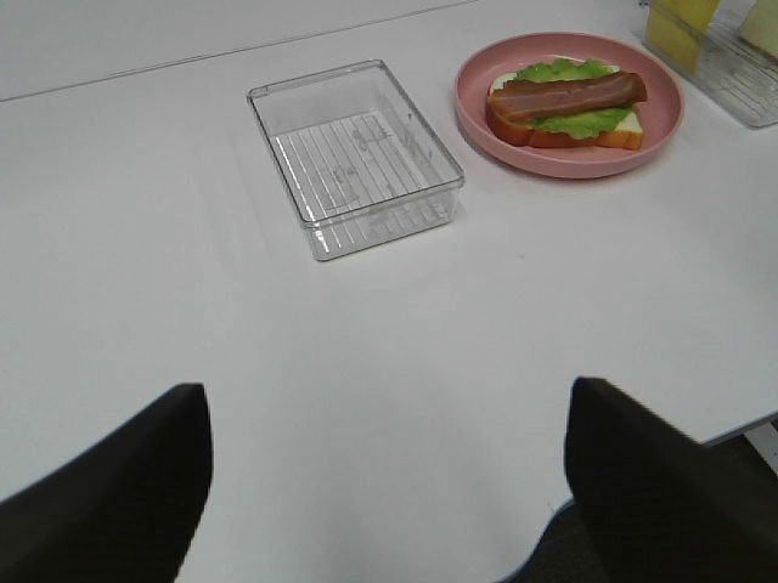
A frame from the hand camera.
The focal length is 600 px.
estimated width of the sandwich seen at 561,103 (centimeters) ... 13.6
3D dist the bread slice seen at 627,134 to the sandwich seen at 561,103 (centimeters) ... 6.4
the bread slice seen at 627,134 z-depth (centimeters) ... 53.3
